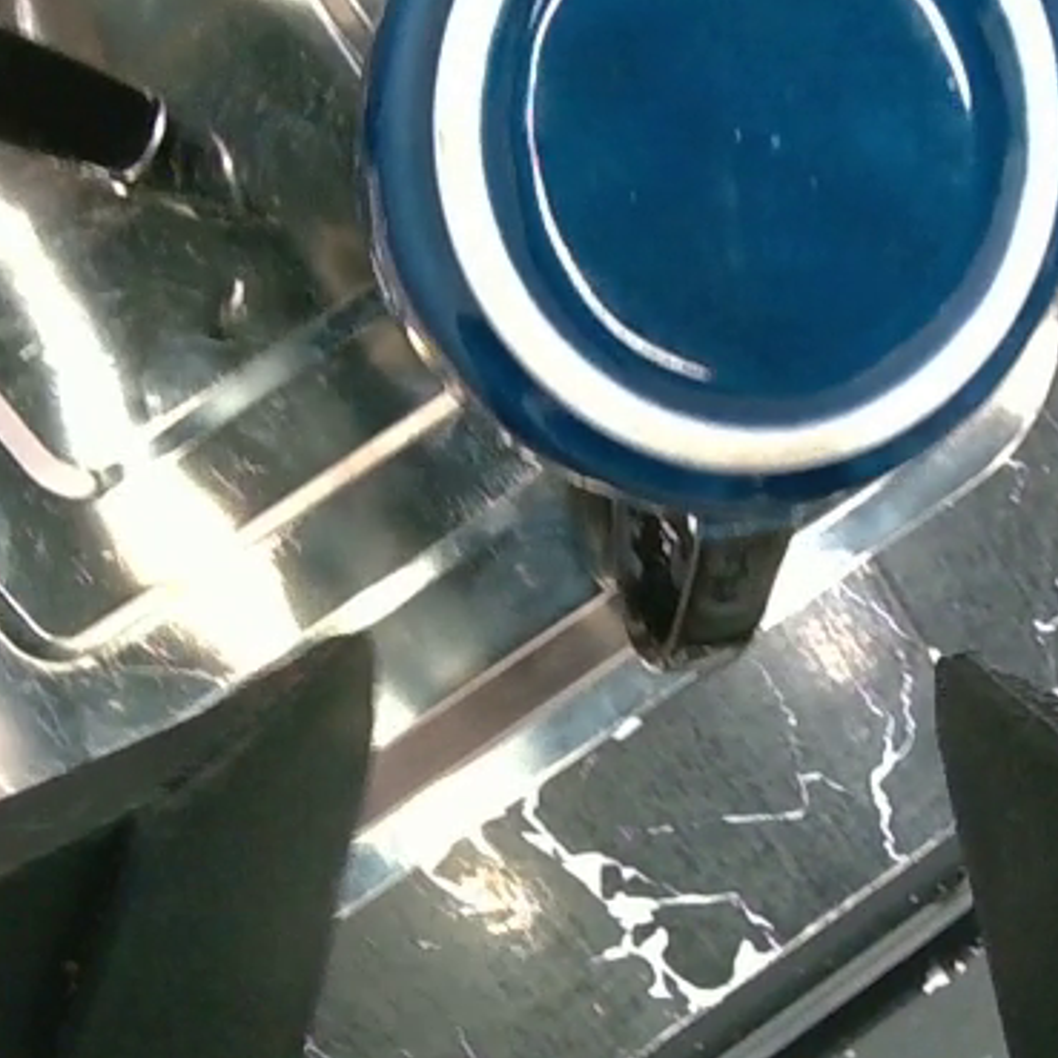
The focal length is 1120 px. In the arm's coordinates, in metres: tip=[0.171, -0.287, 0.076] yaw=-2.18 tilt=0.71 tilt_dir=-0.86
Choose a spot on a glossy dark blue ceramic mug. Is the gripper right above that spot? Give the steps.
Glossy dark blue ceramic mug: pixel (723, 113)
Going straight down, the gripper lands at: (594, 574)
Gap right in the picture ≈ 0.003 m
Gap up in the picture ≈ 0.069 m
Picture right, in the arm's axes = (cos(yaw), sin(yaw)) = (cos(-2.18), sin(-2.18)) = (-0.572, -0.820)
Picture up, in the arm's axes = (-sin(yaw), cos(yaw)) = (0.820, -0.572)
Move = gap right × picture right + gap up × picture up = 0.003 × (-0.572, -0.820) + 0.069 × (0.820, -0.572) = (0.055, -0.042) m
New position = tip + move = (0.171, -0.287) + (0.055, -0.042) = (0.226, -0.329) m
Length of the move = √(0.055² + (-0.042)²) = 0.069 m
Lined up (within 0.02 m)? 0.069 ≥ 0.02, so no
